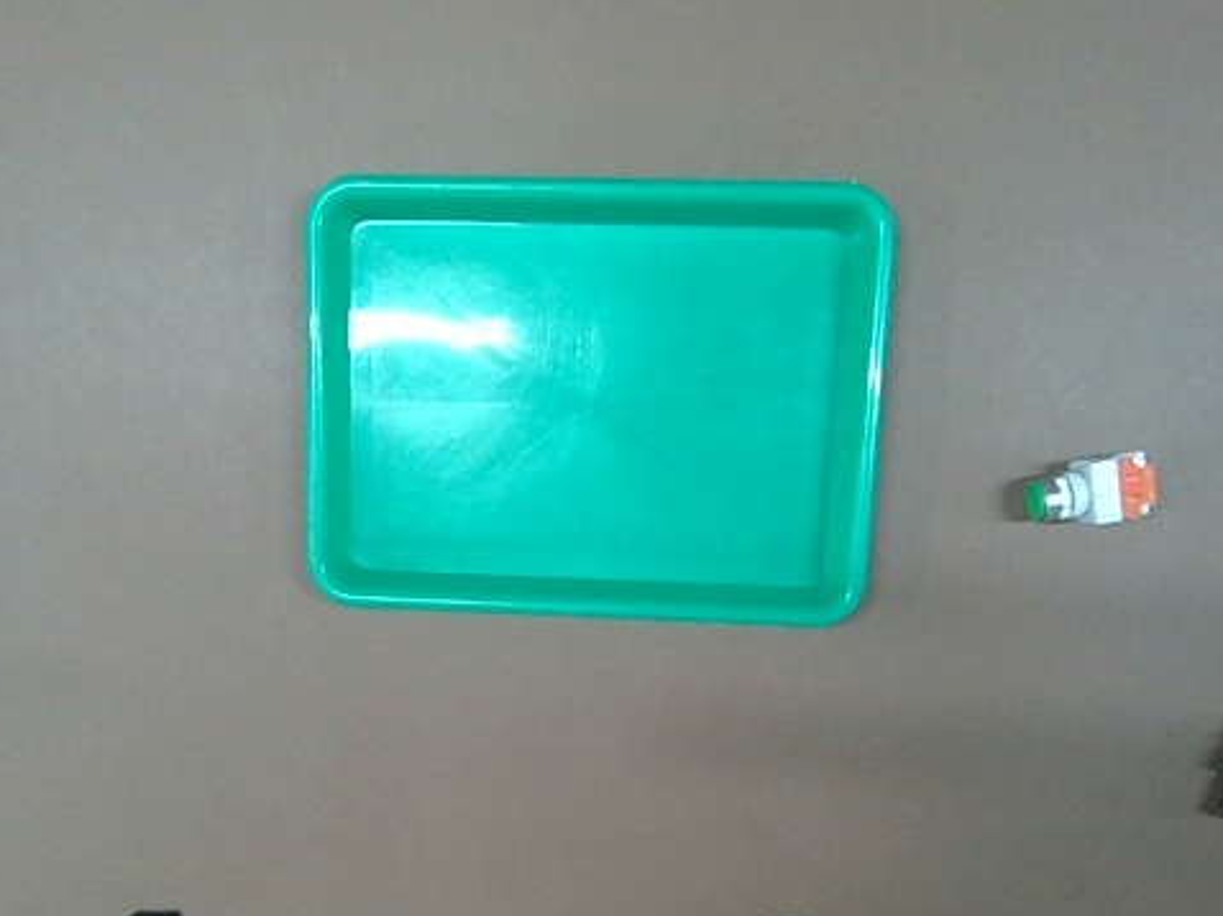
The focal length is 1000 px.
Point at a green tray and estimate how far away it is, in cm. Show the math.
Pixel: (582, 195)
Endpoints: (308, 397), (881, 406)
Size in the image = √((881 − 308)² + (406 − 397)²) = 573 px
Real size ≈ 33.7 cm
Distance = focal length × real size / size in the image = 1000 × 33.7 / 573 = 58.8 cm
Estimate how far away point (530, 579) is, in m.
0.62
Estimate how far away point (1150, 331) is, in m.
0.58
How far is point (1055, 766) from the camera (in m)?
0.62
